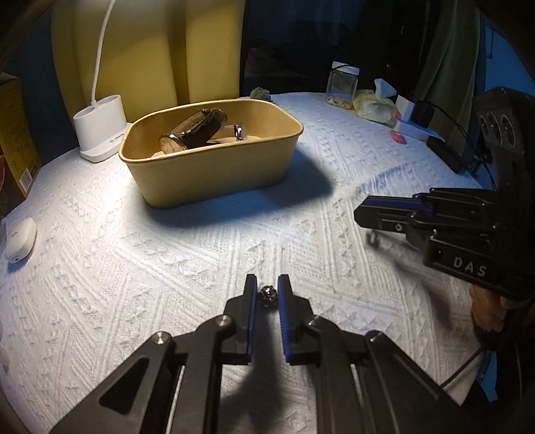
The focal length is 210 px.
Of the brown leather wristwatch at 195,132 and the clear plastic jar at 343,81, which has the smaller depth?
the brown leather wristwatch
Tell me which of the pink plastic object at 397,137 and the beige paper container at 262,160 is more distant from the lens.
the pink plastic object
